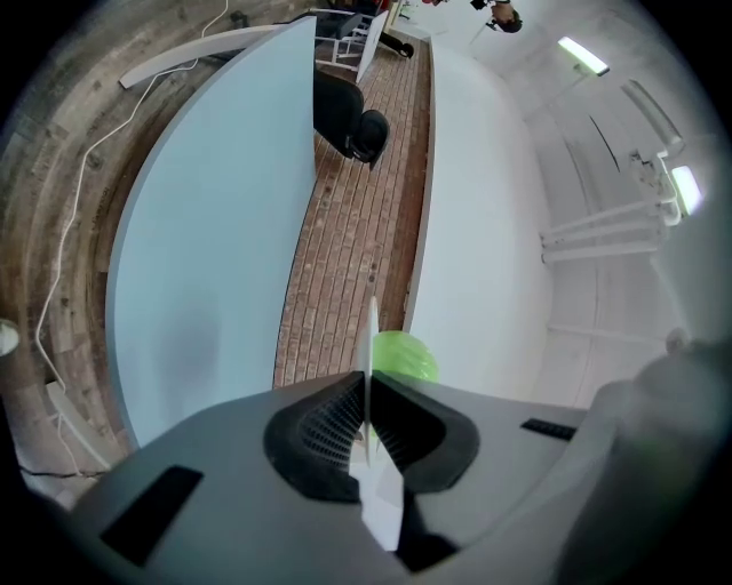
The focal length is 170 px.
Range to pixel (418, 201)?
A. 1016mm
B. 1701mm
A
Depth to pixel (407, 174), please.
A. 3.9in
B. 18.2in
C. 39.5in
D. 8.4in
C
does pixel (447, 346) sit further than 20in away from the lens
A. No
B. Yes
B
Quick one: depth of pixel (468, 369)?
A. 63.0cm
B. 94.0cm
B
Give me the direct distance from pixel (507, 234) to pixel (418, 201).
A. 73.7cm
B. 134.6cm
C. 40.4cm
A
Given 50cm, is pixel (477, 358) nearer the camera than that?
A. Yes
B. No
B
